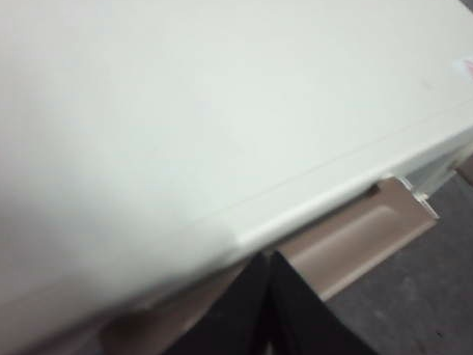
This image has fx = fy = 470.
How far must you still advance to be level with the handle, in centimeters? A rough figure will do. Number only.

5

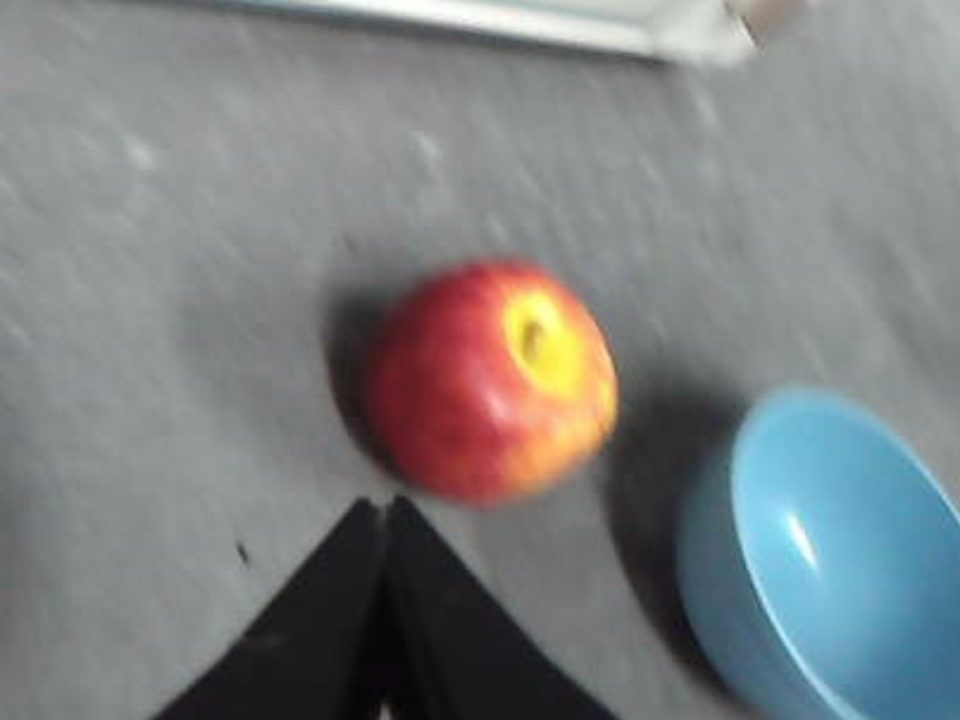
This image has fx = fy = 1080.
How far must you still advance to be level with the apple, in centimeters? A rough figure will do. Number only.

17

